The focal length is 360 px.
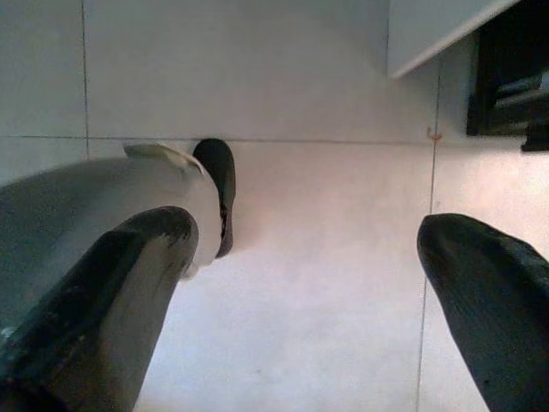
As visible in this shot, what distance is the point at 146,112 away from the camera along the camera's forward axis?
0.576 meters

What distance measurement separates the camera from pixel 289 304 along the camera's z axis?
61.9cm

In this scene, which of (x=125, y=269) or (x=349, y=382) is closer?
(x=125, y=269)

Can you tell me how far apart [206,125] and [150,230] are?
52.5cm

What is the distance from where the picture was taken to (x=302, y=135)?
579 millimetres

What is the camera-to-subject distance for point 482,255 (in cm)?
7.5

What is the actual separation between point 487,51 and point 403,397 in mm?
585

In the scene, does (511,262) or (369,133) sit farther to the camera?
(369,133)

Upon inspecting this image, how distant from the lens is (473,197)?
0.578 meters

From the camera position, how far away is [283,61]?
56.3cm

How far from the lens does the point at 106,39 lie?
55.9 centimetres

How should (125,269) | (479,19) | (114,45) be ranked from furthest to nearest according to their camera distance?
(114,45), (479,19), (125,269)

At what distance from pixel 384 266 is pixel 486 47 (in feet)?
1.217

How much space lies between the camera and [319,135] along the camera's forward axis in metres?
0.578

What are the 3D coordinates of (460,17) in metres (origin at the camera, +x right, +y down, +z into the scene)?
(0.183, -0.186, 0.347)

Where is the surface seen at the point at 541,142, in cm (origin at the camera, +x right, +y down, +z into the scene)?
(36.8, -8.7, 48.9)

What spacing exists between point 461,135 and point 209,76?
41.3cm

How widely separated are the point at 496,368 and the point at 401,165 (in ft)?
1.774

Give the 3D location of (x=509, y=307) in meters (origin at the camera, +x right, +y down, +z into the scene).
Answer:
(0.044, 0.019, 0.067)

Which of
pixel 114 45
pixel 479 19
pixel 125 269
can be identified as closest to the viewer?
pixel 125 269

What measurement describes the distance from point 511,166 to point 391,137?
0.196 meters

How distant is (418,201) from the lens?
583mm

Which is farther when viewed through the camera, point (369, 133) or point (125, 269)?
point (369, 133)
